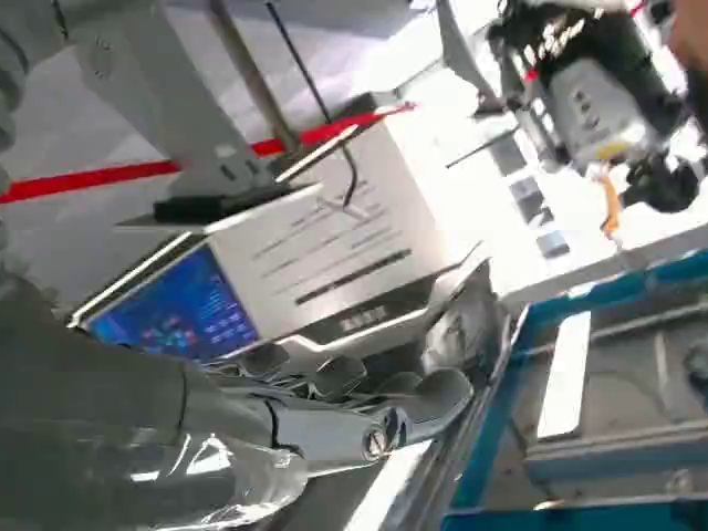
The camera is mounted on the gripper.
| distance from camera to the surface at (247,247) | 678.5 cm. |
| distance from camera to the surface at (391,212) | 559.8 cm. |
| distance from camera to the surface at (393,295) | 578.6 cm. |
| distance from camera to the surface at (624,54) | 154.5 cm. |
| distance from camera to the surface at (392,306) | 584.0 cm. |
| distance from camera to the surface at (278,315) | 677.9 cm. |
